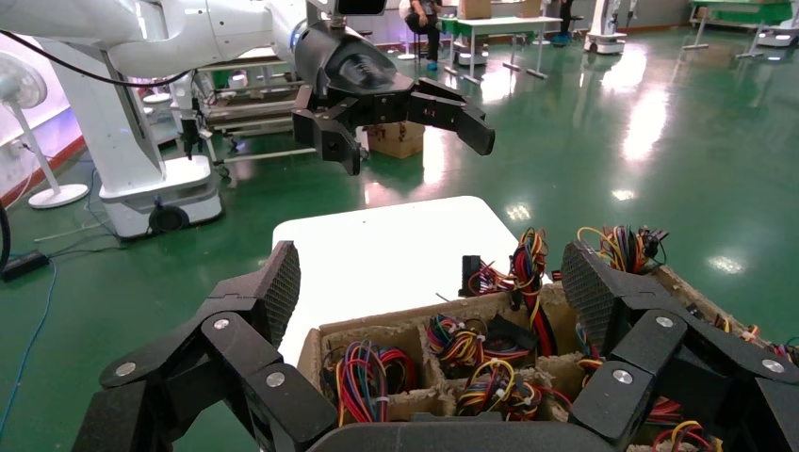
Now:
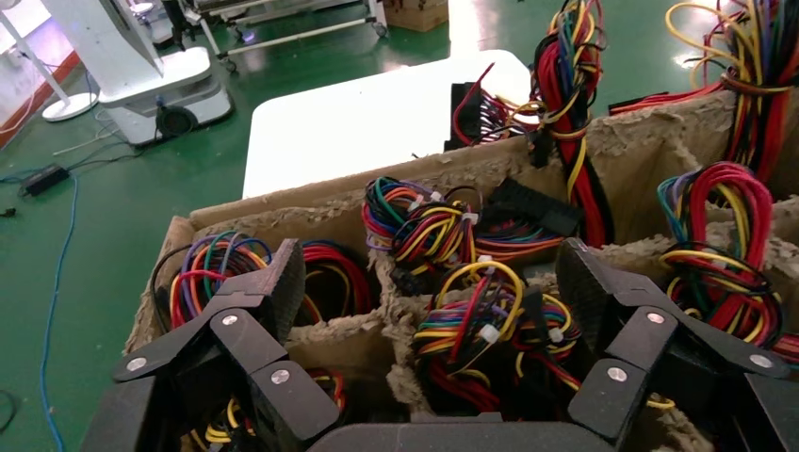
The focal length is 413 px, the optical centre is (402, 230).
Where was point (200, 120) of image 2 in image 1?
[191, 219]
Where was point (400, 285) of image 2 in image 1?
[446, 373]
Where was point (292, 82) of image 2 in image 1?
[281, 192]
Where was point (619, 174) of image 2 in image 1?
[558, 315]
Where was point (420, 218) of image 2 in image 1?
[456, 337]
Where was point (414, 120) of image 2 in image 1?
[408, 249]
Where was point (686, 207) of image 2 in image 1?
[588, 337]
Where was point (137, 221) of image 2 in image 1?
[116, 313]
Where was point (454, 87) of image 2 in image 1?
[464, 257]
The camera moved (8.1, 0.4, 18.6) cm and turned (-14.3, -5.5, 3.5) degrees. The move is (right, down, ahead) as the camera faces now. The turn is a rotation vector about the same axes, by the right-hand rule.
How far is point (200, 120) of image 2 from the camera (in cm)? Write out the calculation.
In image 1: (191, 219)
Lens distortion: small
With the camera's turn undone = (191, 219) rotated by (14.3, 5.5, -3.5) degrees = (229, 128)
Disparity in x = 229 − 200 = 29 px
Pixels from centre = 229 − 402 = -173 px
Depth = (focal length × move right − pixels from centre × move ahead) / disparity = (413 × 8.1 − (-173) × 18.6) / 29 = (3345.3 − (-3217.8)) / 29 = 6563.1 / 29 = 226.3 cm
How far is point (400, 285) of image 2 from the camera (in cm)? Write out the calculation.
In image 1: (446, 373)
Lens distortion: small
With the camera's turn undone = (446, 373) rotated by (14.3, 5.5, -3.5) degrees = (489, 262)
Disparity in x = 489 − 400 = 89 px
Pixels from centre = 489 − 402 = 87 px
Depth = (focal length × move right − pixels from centre × move ahead) / disparity = (413 × 8.1 − 87 × 18.6) / 89 = (3345.3 − 1618.2) / 89 = 1727.1 / 89 = 19.4 cm
